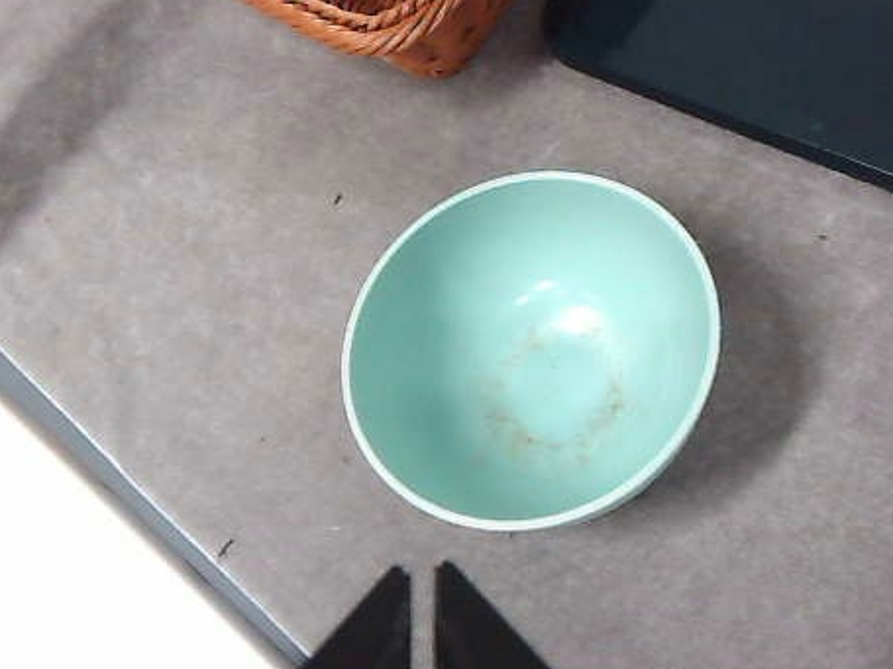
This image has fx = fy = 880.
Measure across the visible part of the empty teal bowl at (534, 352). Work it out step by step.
Physical size ≈ 11.7 cm
Edge pixels: (343, 378), (720, 324)
Size in pixels = sqrt((720 - 343)^2 + (378 - 324)^2) = 381 px
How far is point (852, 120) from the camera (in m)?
0.312
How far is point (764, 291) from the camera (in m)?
0.308
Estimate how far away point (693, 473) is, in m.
0.296
